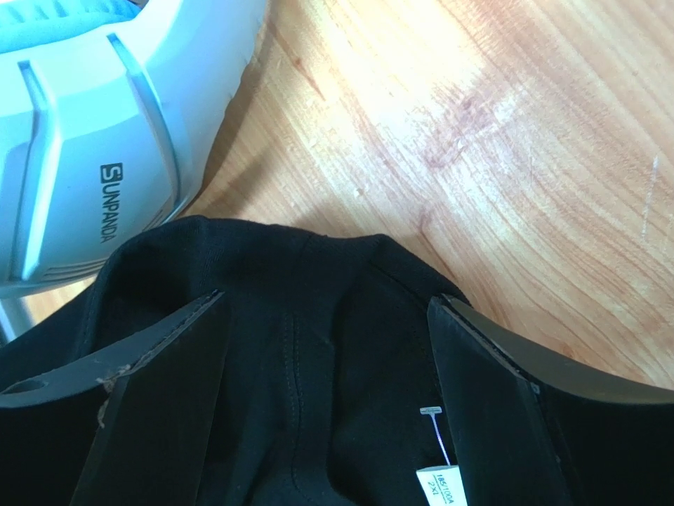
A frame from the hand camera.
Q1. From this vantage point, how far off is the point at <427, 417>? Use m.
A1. about 0.160 m

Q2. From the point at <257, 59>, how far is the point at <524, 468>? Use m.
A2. about 0.167 m

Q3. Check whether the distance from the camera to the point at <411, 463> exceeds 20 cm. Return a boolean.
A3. false

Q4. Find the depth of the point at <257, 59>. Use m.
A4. about 0.180 m

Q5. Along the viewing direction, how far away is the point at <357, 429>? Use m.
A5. about 0.172 m

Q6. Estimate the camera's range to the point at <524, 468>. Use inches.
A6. about 3.1 in

